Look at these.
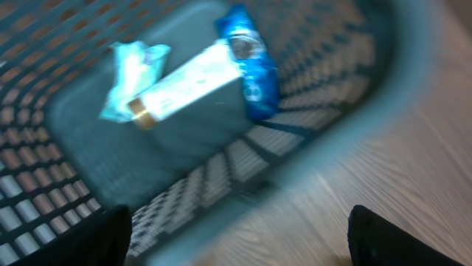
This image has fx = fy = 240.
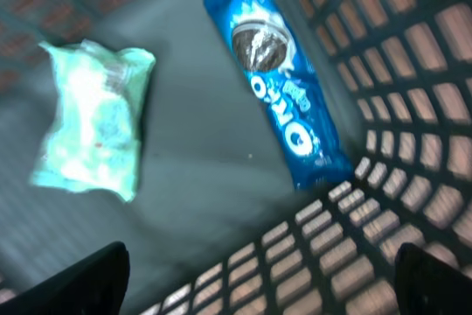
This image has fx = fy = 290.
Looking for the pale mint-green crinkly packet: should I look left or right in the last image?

Left.

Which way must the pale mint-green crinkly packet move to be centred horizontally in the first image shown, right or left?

Right.

